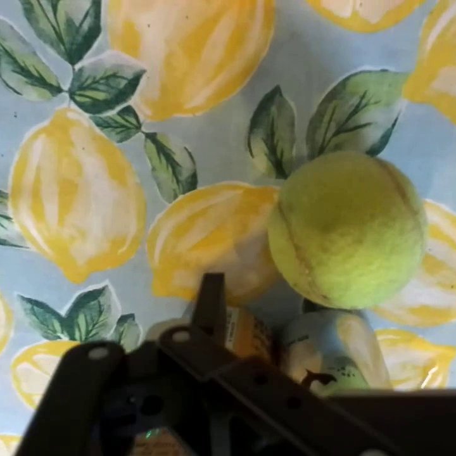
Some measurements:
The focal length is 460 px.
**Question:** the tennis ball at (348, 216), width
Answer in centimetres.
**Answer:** About 5.8 cm

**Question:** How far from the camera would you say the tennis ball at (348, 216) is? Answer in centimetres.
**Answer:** About 16.4 cm

